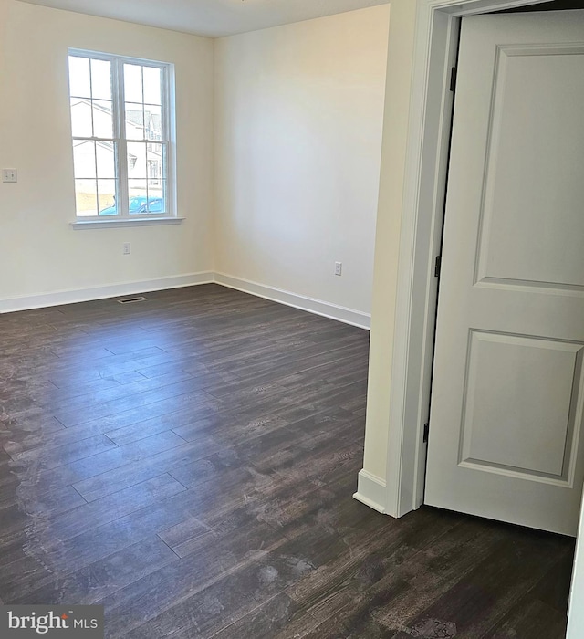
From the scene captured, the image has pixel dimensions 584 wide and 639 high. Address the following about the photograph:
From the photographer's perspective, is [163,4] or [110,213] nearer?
[163,4]

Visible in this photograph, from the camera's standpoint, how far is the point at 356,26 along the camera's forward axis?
15.5ft

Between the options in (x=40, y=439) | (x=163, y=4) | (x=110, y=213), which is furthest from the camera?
(x=110, y=213)

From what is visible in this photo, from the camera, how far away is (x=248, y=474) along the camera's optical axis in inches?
108

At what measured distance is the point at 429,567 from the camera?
83.7 inches

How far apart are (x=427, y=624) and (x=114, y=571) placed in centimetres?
109

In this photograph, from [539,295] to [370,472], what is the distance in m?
1.01

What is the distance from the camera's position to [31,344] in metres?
4.43

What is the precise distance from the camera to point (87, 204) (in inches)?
226

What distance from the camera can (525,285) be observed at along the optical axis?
2.19 metres

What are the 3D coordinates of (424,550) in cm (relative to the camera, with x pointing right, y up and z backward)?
(51, -88, -222)

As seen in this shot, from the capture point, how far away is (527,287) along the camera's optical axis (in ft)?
7.16

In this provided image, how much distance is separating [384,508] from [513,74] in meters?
1.76

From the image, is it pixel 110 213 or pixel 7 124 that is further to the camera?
pixel 110 213

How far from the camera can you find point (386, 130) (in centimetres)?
221

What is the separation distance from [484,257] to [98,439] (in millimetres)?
2095

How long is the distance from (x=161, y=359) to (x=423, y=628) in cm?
283

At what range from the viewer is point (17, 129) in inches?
200

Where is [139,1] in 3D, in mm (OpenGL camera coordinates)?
(-1227, 2553, -4676)

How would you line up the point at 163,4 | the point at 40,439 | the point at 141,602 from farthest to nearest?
1. the point at 163,4
2. the point at 40,439
3. the point at 141,602

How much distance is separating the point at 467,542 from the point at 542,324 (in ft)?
2.94

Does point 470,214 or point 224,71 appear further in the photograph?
point 224,71

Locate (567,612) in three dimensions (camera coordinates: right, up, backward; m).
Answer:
(0.90, -0.96, -1.91)
